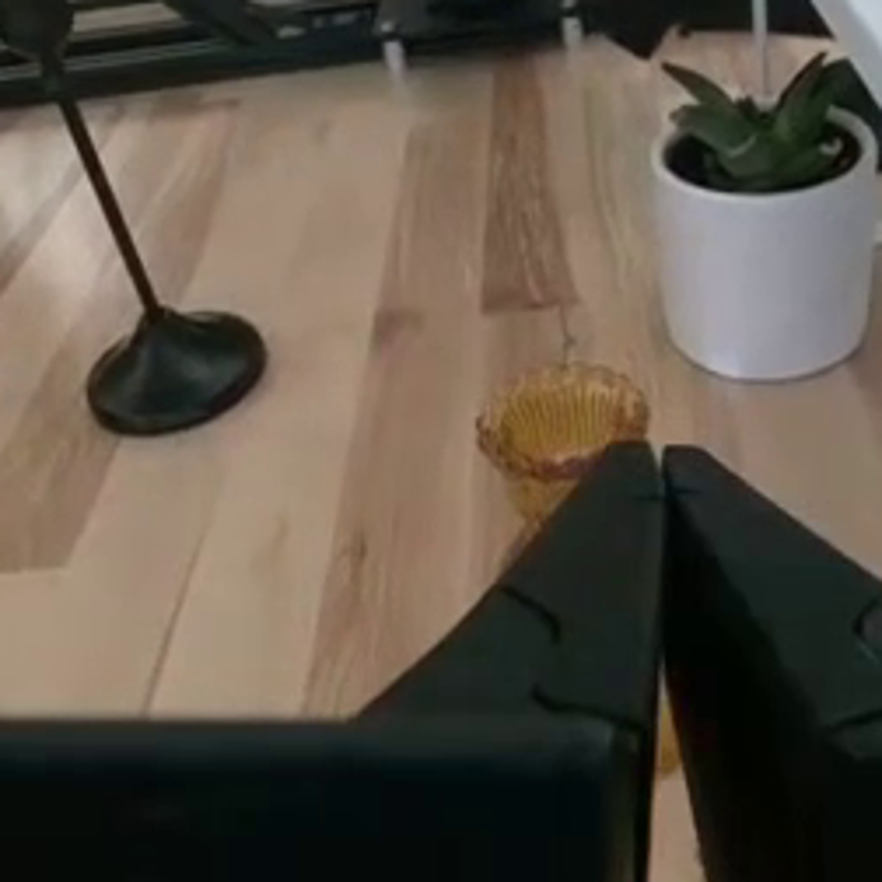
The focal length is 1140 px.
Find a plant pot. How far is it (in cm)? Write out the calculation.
Position in the image: (764, 253)
Endpoints: (658, 255), (872, 243)
Apparent size = sqrt((872 - 658)^2 + (255 - 243)^2) = 214 px
Actual size ≈ 7.1 cm
Depth = focal length * actual size / apparent size = 1140 * 7.1 / 214 = 37.8 cm
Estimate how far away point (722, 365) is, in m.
0.395
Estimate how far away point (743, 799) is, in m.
0.075
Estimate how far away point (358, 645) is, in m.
0.320
